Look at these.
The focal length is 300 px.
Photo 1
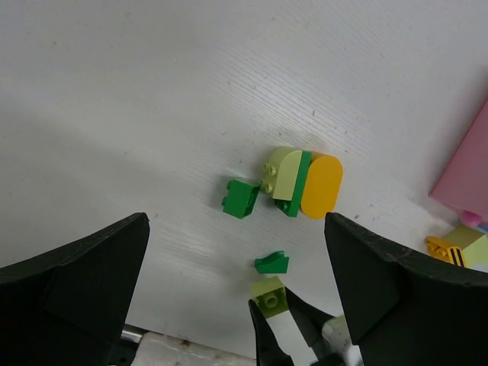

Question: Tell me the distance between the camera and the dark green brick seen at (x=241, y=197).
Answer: That's 26.4 centimeters.

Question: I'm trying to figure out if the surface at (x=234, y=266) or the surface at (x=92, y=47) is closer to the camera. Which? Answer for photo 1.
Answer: The surface at (x=92, y=47) sits closer.

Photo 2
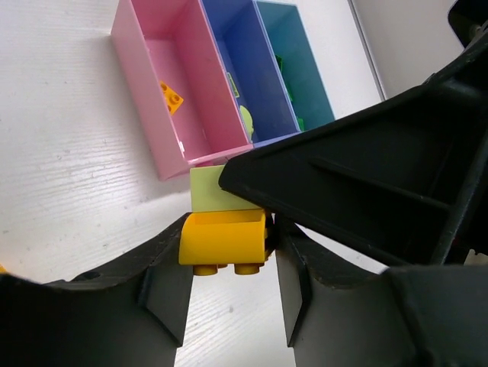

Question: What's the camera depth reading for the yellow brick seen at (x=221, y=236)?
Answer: Roughly 11.1 centimeters.

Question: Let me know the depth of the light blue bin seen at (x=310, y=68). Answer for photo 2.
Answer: The depth is 39.1 centimeters.

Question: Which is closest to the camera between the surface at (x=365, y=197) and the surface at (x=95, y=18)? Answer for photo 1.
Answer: The closer one is the surface at (x=95, y=18).

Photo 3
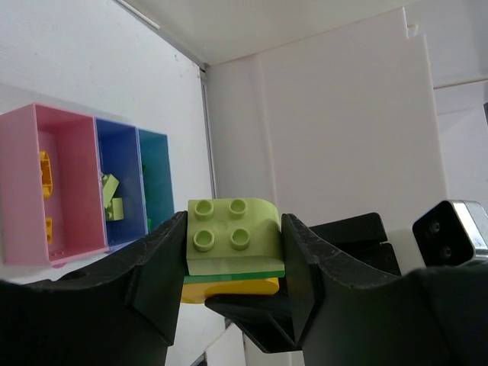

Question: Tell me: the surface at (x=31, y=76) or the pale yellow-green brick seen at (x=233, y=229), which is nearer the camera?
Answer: The pale yellow-green brick seen at (x=233, y=229) is nearer.

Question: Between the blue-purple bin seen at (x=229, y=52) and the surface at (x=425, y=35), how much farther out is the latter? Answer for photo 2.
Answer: The surface at (x=425, y=35) is farther by 19.2 centimeters.

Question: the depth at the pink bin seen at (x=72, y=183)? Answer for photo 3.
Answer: About 37.9 centimeters.

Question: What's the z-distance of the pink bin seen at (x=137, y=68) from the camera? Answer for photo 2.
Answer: I'd say 28.1 centimeters.

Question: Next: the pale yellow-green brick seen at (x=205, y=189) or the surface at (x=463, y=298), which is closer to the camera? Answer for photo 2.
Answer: the surface at (x=463, y=298)

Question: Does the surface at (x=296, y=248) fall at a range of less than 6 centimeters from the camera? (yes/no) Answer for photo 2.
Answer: no

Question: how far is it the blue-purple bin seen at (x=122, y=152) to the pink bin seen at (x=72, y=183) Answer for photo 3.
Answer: That's roughly 8.8 centimeters.

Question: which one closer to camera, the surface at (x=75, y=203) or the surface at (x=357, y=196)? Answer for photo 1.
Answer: Should be the surface at (x=75, y=203).

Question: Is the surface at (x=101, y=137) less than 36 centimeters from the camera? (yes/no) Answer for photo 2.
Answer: yes

